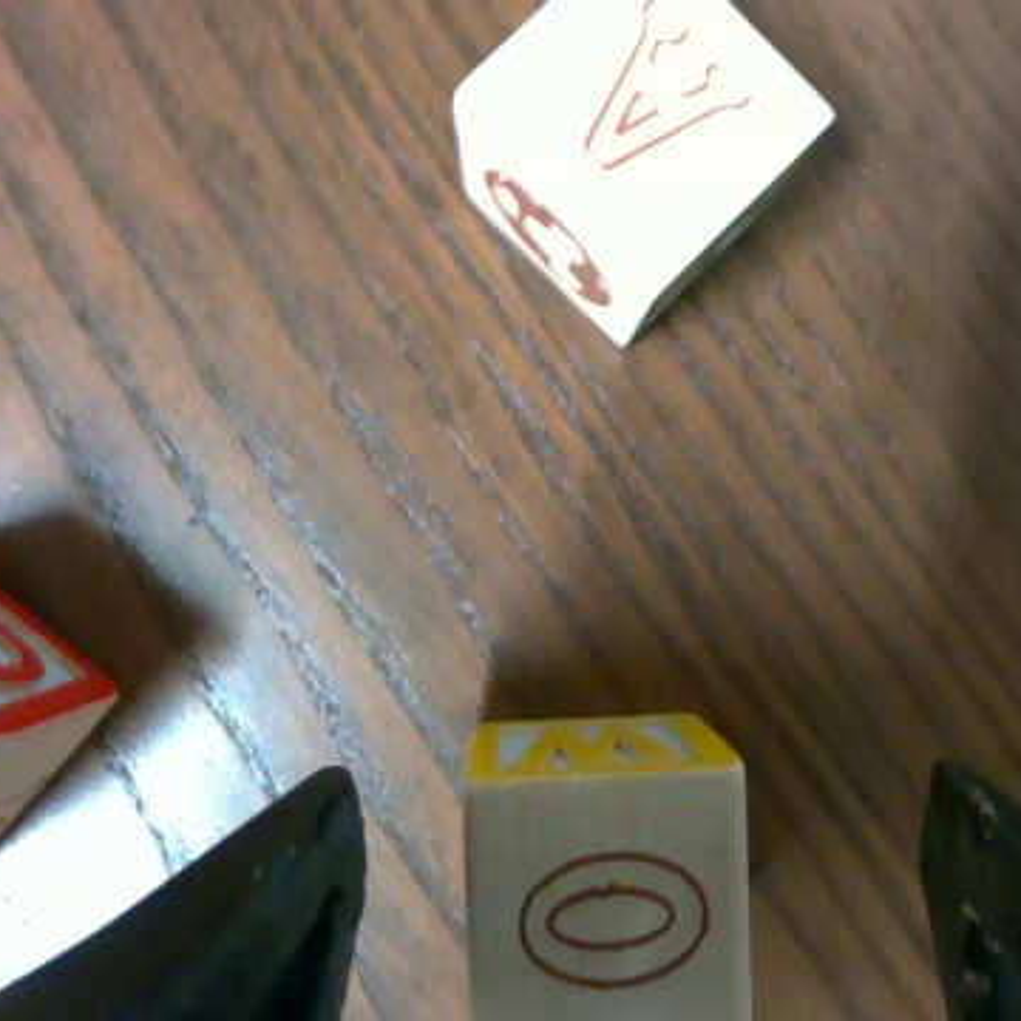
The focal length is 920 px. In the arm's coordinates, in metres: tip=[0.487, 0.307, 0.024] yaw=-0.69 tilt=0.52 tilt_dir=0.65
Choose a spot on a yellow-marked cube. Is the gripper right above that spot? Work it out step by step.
Yellow-marked cube: at (608, 806)
Spot straight below the gripper: (625, 844)
Error right in the picture ~ -0.002 m
Error up in the picture ~ 0.005 m
Picture right, in the arm's axes = (cos(yaw), sin(yaw)) = (cos(-0.69), sin(-0.69)) = (0.771, -0.637)
Picture up, in the arm's axes = (-sin(yaw), cos(yaw)) = (0.637, 0.771)
Move = error right * picture right + error up * picture up = -0.002 * (0.771, -0.637) + 0.005 * (0.637, 0.771) = (0.002, 0.005) m
Goal = tip + move = (0.487, 0.307) + (0.002, 0.005) = (0.489, 0.312) m
Length of the move = sqrt(0.002**2 + 0.005**2) = 0.005 m
Lined up (within 0.02 m)? 0.005 < 0.02, so yes
